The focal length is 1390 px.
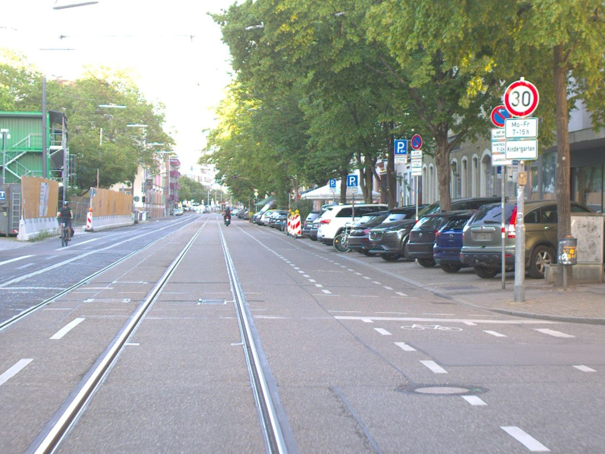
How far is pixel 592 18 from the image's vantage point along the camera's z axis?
22.1 metres

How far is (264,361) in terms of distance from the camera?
14070 millimetres

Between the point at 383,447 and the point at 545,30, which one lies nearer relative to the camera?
the point at 383,447

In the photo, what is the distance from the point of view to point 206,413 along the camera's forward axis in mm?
10196

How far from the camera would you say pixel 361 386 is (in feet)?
39.3

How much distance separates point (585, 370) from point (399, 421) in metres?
3.59

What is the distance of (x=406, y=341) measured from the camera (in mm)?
15886

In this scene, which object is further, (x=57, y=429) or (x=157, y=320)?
(x=157, y=320)

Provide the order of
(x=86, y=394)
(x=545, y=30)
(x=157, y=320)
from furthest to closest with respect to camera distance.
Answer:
(x=545, y=30)
(x=157, y=320)
(x=86, y=394)

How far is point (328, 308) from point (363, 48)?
62.1 ft

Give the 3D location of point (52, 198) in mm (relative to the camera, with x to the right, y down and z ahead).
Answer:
(-12668, -1416, 70807)

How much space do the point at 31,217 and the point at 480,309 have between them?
5038cm

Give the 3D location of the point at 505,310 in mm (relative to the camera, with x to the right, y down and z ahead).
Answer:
(3199, 1307, 21995)

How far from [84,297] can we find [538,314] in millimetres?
7625

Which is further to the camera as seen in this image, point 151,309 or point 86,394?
point 151,309

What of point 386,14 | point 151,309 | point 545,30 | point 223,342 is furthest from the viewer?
point 386,14

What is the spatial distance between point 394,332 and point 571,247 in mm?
9020

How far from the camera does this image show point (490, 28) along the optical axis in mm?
26919

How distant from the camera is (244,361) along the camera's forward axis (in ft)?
45.6

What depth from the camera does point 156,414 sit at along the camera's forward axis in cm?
1024

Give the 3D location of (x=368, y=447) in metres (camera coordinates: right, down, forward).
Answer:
(0.42, 1.40, 8.91)

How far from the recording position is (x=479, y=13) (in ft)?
78.2

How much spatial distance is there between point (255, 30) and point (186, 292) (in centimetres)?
1593
